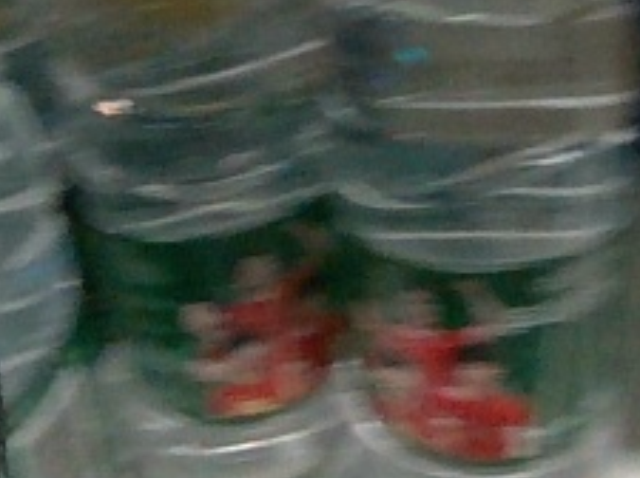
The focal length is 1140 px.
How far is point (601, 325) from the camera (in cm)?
23.8
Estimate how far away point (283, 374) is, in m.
0.266
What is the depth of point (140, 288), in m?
0.251
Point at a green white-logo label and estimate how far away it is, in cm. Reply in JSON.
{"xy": [487, 362], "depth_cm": 23.4}
